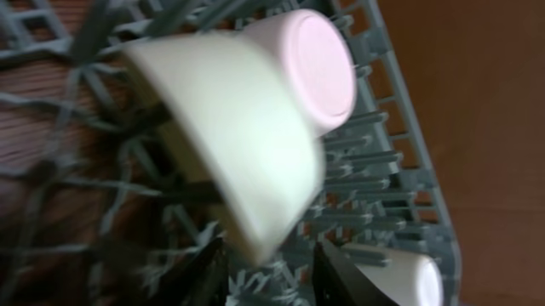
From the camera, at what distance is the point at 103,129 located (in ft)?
0.594

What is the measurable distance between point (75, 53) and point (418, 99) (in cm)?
45.9

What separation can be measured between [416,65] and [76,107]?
451mm

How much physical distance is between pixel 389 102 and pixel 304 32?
186 mm

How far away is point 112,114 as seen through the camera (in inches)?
7.16

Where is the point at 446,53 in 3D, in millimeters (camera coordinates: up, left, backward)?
(143, -258, -400)

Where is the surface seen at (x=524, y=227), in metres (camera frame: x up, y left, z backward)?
(-0.118, -0.398, -0.428)

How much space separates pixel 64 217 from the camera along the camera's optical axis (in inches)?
6.31

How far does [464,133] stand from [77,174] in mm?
497

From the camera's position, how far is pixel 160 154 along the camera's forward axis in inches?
7.92

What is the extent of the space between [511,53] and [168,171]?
44.2 centimetres

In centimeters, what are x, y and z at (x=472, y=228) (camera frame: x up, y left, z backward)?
(-13.3, -35.2, -47.6)

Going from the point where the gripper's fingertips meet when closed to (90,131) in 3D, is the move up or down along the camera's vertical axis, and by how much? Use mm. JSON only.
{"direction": "up", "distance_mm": 48}

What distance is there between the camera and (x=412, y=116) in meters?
0.338

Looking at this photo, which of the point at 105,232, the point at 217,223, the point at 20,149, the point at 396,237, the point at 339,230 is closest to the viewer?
the point at 20,149

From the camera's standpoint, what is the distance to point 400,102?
336 millimetres

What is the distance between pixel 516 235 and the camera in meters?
0.440

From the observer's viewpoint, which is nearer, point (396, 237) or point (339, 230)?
point (339, 230)

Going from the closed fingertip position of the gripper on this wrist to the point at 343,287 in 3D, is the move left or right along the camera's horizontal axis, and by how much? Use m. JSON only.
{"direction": "right", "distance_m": 0.017}

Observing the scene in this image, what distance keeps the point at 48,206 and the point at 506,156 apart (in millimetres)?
539

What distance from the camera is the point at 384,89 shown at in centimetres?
34.2

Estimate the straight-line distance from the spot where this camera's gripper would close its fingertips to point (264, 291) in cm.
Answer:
17.0

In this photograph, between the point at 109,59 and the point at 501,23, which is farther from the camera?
the point at 501,23

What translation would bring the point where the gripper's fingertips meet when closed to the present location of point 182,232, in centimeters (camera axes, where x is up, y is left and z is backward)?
(-2.4, 6.4, -10.7)

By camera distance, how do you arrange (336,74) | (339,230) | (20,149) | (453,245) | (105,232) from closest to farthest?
1. (20,149)
2. (105,232)
3. (336,74)
4. (339,230)
5. (453,245)

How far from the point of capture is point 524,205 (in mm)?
416

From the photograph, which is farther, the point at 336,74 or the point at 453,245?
the point at 453,245
